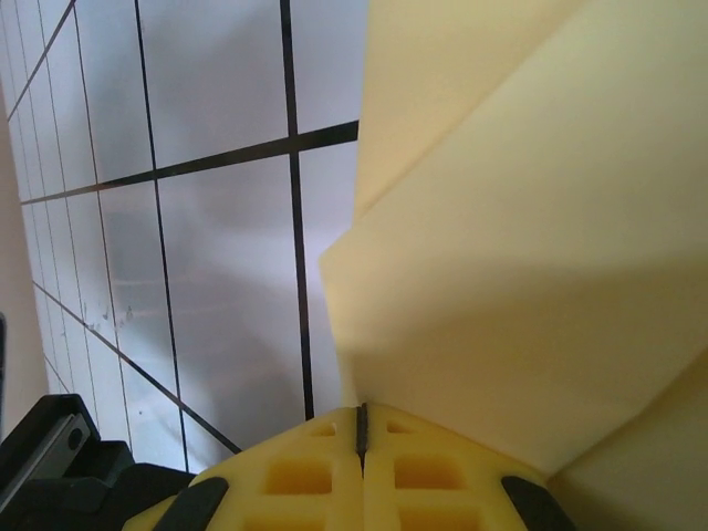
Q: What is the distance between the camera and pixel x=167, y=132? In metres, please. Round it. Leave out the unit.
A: 0.16
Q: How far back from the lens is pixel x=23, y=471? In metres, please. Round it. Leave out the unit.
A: 0.12
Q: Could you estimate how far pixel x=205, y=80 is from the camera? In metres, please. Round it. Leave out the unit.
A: 0.13
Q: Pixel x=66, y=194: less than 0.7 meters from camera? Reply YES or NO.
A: YES
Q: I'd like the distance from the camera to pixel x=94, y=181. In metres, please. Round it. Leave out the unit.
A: 0.26
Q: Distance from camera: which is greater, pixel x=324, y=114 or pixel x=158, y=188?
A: pixel x=158, y=188
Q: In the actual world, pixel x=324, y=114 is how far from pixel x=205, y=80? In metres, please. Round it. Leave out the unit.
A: 0.06
